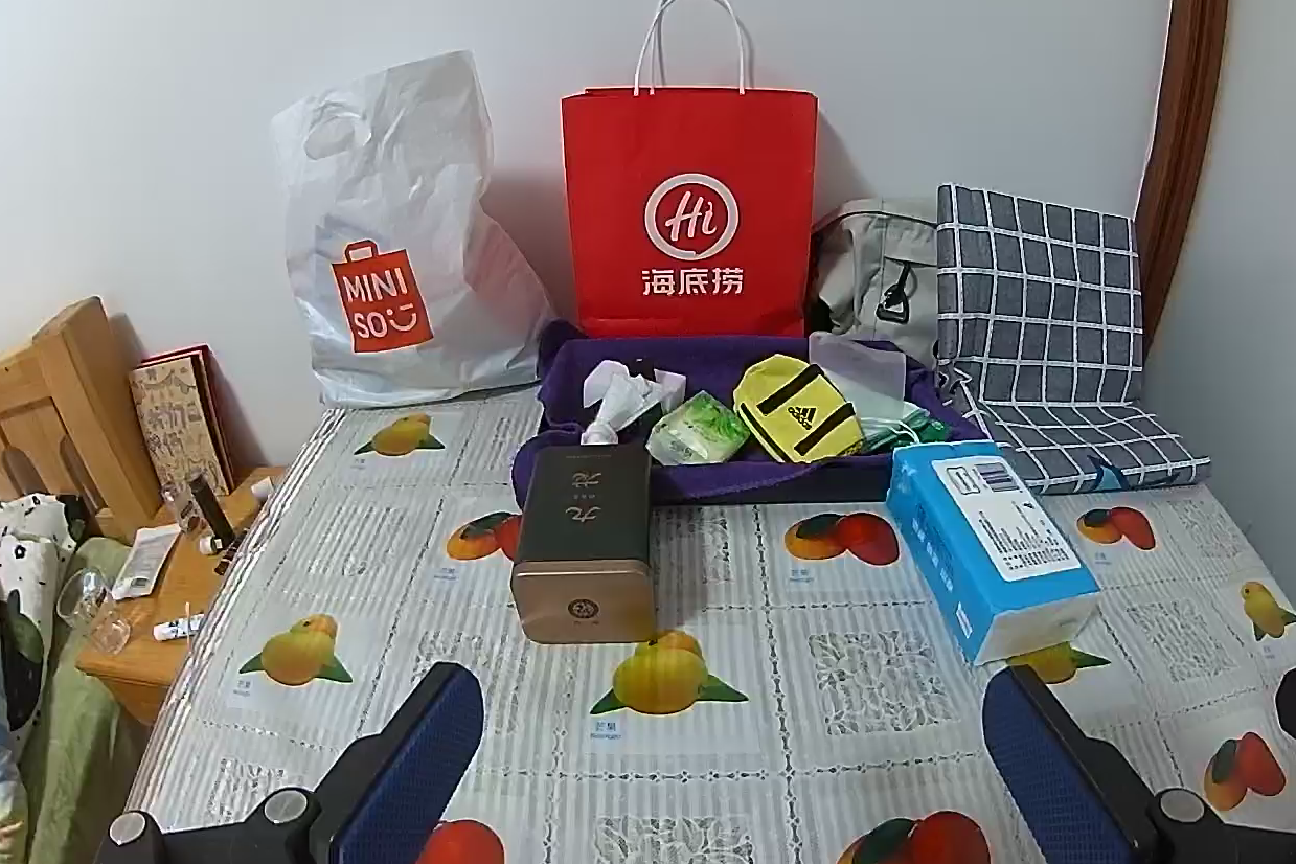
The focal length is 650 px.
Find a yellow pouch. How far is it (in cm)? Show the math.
Pixel: (797, 412)
Edge pixels: (761, 445), (834, 384)
Apparent size = sqrt((834 - 761)^2 + (445 - 384)^2) = 95 px
Physical size ≈ 7.9 cm
Distance from the camera = focal length * physical size / apparent size = 650 * 7.9 / 95 = 54.1 cm
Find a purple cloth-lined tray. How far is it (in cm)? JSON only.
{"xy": [563, 384], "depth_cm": 55.0}
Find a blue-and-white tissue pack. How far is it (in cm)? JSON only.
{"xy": [995, 548], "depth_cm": 37.5}
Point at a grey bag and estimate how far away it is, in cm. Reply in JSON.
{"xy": [868, 266], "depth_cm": 61.0}
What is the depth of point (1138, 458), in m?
0.516
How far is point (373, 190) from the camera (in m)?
0.415
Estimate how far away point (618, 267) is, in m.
0.577
